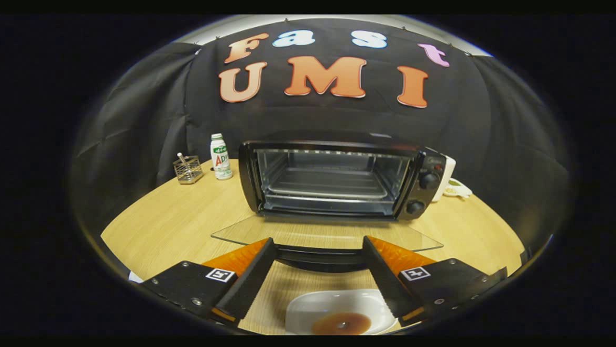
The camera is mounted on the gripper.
Q: Locate the wooden table with one point.
A: x=178, y=222
Q: Give the pixel coordinates of a small bottle.
A: x=221, y=156
Q: What's the distance to the toaster oven at x=342, y=177 from the camera position, in meters?
A: roughly 0.416 m
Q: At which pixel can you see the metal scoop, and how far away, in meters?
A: This photo doesn't show any metal scoop.
